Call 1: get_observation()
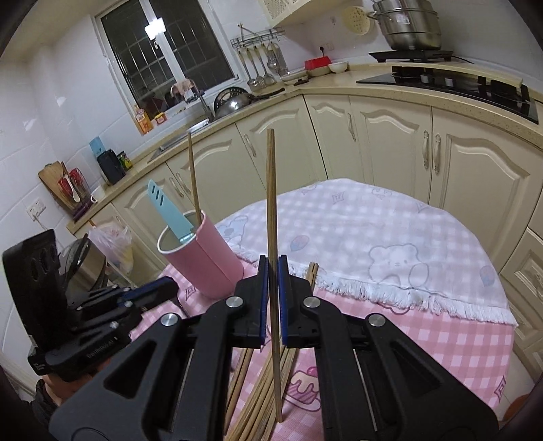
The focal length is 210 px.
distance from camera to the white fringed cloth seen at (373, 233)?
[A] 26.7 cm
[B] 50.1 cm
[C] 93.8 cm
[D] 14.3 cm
A

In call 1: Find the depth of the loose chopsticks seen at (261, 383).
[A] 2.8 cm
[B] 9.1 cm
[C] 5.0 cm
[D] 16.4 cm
D

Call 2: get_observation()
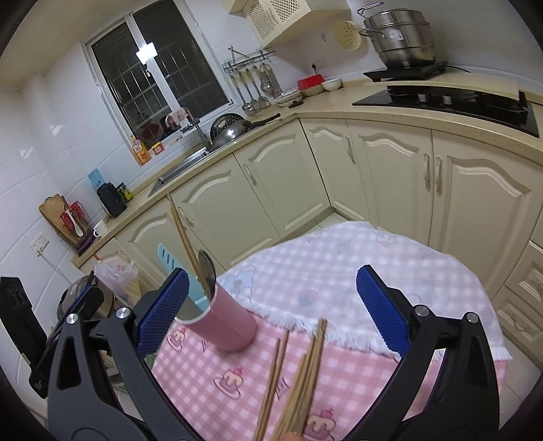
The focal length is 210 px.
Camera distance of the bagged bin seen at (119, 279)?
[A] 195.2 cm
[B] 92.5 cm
B

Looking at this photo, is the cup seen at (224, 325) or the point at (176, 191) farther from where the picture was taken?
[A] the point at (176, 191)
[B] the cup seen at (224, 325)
A

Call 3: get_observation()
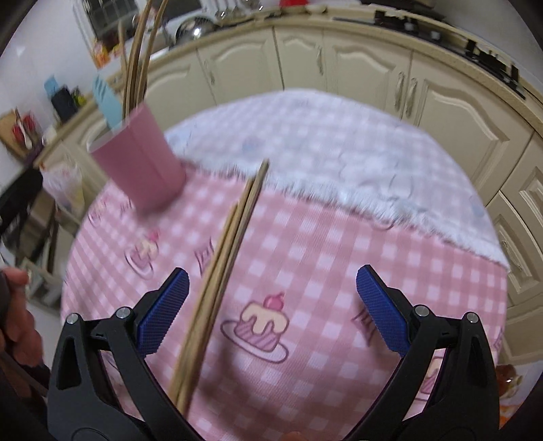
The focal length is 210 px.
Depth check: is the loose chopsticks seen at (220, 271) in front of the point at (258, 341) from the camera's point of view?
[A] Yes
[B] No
B

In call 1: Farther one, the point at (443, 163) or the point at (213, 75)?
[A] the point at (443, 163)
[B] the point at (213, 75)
B

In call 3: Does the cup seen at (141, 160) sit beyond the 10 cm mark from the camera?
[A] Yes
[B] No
A

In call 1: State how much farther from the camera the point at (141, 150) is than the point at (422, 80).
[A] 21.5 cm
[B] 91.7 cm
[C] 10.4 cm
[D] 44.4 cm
B

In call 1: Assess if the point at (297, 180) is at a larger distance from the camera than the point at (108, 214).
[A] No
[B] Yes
B

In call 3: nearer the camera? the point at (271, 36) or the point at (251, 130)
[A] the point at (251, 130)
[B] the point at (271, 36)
A

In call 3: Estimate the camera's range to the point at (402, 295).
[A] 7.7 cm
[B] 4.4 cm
A

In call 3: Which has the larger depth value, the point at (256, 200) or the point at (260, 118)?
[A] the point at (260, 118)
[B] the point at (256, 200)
A

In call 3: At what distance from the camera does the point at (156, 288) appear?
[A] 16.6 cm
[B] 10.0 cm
A

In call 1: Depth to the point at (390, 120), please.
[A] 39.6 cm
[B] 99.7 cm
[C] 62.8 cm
C

